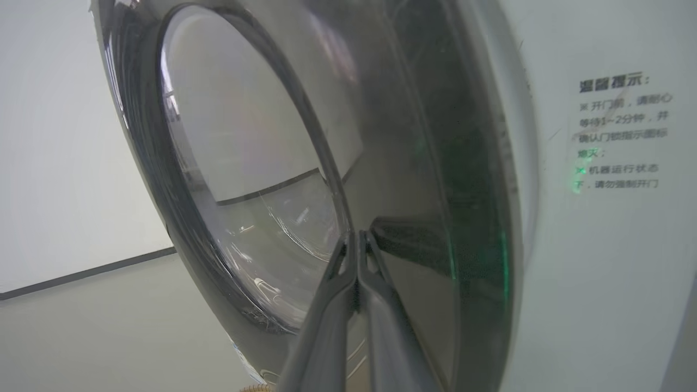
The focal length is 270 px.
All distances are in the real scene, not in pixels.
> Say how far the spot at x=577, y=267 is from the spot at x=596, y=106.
7 cm
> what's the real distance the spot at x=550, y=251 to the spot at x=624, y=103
6 cm
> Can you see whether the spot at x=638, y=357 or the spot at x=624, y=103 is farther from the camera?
the spot at x=638, y=357
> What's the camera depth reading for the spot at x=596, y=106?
9 cm
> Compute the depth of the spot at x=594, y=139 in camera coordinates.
9 cm
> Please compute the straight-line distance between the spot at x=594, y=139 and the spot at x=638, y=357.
10 cm
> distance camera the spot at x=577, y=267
11 cm
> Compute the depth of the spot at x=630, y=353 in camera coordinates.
11 cm
